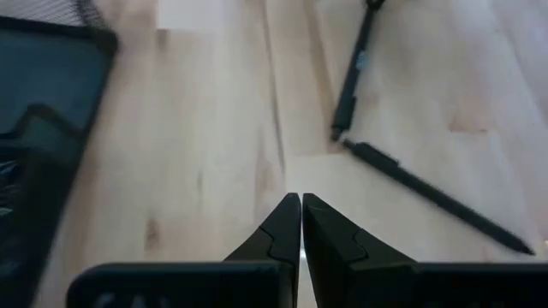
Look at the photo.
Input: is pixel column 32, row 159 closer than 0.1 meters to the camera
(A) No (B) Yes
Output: A
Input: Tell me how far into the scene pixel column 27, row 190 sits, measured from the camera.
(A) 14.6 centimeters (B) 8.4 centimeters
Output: A
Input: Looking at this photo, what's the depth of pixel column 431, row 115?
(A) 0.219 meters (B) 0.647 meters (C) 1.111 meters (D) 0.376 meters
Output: A
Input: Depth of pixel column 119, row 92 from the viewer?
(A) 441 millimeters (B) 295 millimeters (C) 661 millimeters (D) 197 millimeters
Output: D
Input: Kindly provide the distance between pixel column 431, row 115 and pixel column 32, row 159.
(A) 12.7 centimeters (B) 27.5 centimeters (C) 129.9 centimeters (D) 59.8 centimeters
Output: B
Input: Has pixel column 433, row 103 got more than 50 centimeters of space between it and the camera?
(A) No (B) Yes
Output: A
